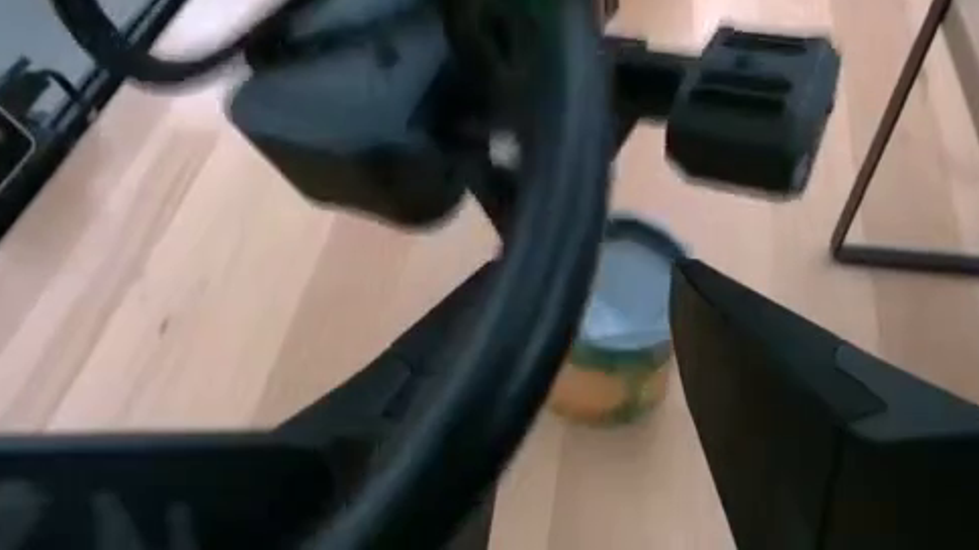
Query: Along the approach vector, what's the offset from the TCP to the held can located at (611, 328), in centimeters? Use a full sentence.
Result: The fingertips would draw even with the held can located at (611, 328) after a forward move of 12 cm.
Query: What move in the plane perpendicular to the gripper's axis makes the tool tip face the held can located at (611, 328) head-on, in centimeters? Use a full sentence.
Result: The sideways and vertical offset from the gripper's axis to the held can located at (611, 328) is 2 cm right and 8 cm down.
